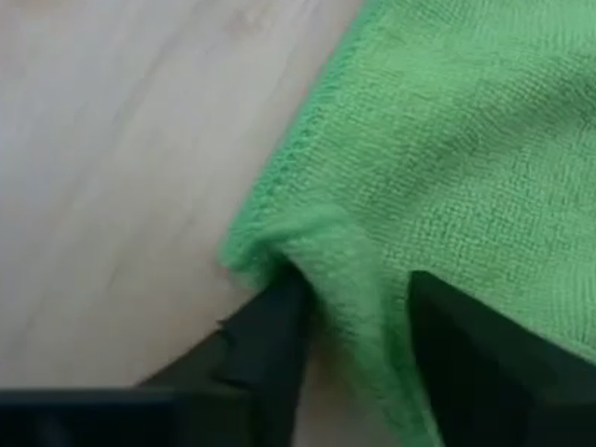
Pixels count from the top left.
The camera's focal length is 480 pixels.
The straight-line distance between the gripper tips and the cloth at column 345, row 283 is 1.3 cm.
